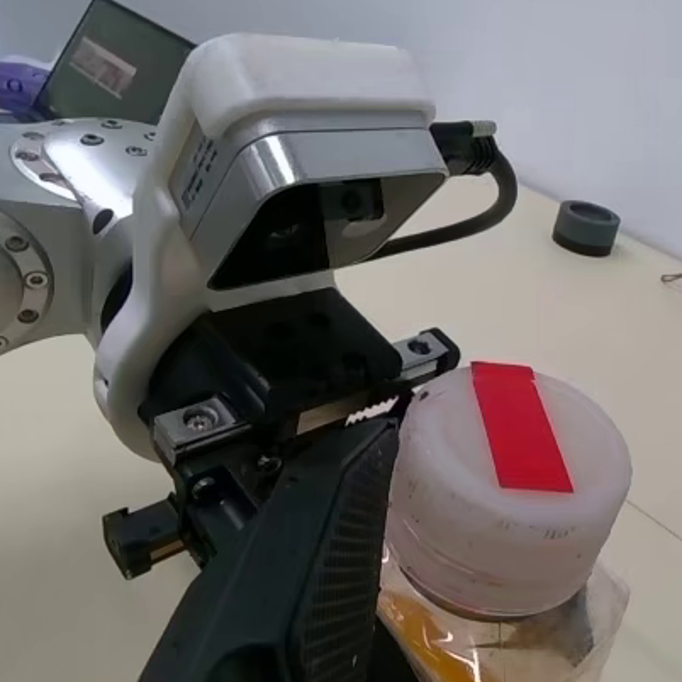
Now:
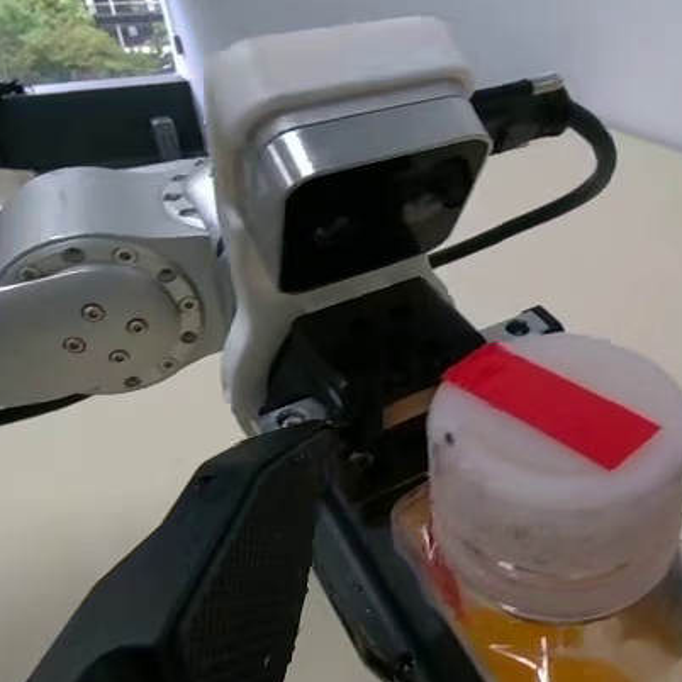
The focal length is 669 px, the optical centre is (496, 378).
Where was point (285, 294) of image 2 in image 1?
[210, 290]
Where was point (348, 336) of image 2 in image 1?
[269, 335]
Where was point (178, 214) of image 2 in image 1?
[38, 178]
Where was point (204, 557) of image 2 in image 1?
[313, 552]
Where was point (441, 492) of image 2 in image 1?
[411, 494]
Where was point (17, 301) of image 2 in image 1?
out of view
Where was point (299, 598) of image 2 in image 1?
on the gripper
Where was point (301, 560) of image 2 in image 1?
on the gripper
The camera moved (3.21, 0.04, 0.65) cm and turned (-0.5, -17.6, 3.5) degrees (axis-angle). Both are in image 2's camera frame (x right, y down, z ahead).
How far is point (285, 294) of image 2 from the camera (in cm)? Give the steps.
Match in image 1: (210, 290)
Lens distortion: small
Corrected for the turn = (210, 290) rotated by (0.5, 17.6, -3.5) degrees = (426, 301)
Disparity in x = 426 − 285 = 141 px
Pixels from centre = 426 − 496 = -70 px
Depth = (focal length × move right − pixels from centre × move ahead) ÷ disparity = (669 × 3.21 − (-70) × 0.65) ÷ 141 = (2147.49 − (-45.5)) ÷ 141 = 2192.99 ÷ 141 = 15.6 cm
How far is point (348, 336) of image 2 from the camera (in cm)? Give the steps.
Match in image 1: (269, 335)
Lens distortion: small
Corrected for the turn = (269, 335) rotated by (0.5, 17.6, -3.5) degrees = (480, 339)
Disparity in x = 480 − 348 = 132 px
Pixels from centre = 480 − 496 = -16 px
Depth = (focal length × move right − pixels from centre × move ahead) ÷ disparity = (669 × 3.21 − (-16) × 0.65) ÷ 132 = (2147.49 − (-10.4)) ÷ 132 = 2157.89 ÷ 132 = 16.3 cm
